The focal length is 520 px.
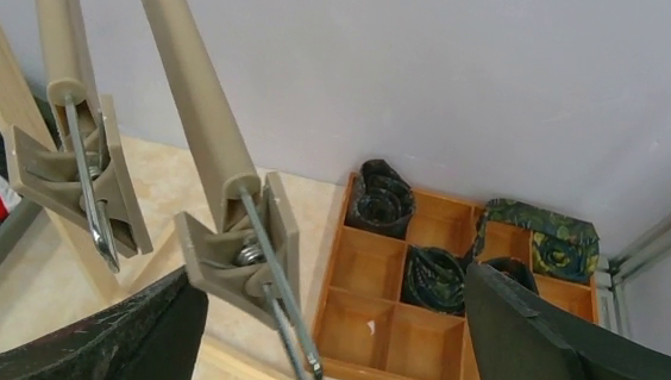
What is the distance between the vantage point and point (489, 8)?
49.5 cm

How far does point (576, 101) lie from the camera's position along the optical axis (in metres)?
0.560

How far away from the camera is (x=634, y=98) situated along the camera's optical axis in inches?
21.36

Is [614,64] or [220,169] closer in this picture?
[220,169]

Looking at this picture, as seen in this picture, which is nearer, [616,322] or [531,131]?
[531,131]

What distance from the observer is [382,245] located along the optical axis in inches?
25.92

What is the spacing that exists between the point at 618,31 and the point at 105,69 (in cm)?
58.3

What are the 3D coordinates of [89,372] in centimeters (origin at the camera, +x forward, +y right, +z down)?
(8.0, -3.8, 2.8)

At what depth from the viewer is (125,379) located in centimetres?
9.3

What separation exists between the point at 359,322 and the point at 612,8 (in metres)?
0.430

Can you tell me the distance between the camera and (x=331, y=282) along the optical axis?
24.09 inches

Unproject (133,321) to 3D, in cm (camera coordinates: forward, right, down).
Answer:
(9.9, -3.9, 2.5)

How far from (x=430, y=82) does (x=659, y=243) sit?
0.407 m

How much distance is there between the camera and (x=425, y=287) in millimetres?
596

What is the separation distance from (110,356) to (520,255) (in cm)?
65.2

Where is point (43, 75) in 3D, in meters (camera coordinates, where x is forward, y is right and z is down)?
(0.679, -0.379, -0.148)

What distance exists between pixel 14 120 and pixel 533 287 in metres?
0.555

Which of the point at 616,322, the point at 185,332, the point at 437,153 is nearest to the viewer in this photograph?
the point at 185,332

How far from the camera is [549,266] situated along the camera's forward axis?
0.662 metres

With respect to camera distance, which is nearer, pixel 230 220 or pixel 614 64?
pixel 230 220

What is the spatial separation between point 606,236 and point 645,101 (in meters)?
0.259

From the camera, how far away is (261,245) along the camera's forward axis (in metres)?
0.109

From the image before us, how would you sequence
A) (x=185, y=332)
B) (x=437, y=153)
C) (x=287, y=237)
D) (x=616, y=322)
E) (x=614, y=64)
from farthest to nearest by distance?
(x=616, y=322) → (x=437, y=153) → (x=614, y=64) → (x=185, y=332) → (x=287, y=237)
